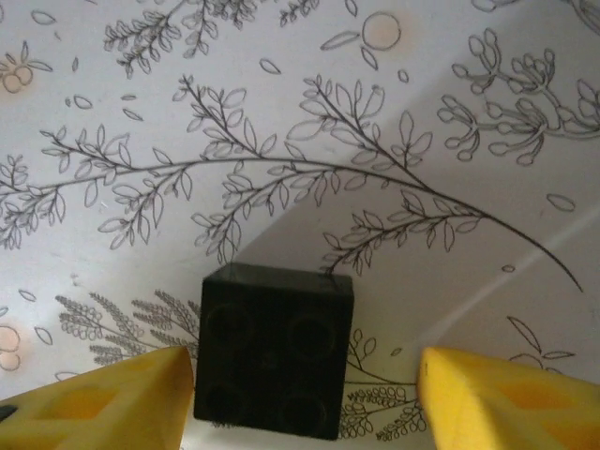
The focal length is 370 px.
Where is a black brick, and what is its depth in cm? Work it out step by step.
Location: (274, 350)
Edge pixels: (262, 429), (281, 269)
Apparent span = √((281 - 262)² + (429 - 269)²) = 161 px
True span ≈ 3.5 cm
Distance = focal length · true span / apparent span = 370 · 3.5 / 161 = 8.0 cm
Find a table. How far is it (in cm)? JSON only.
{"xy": [142, 112], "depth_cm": 9.4}
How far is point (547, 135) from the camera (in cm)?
8.5
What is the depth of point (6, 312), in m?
0.102
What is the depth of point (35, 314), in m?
0.101
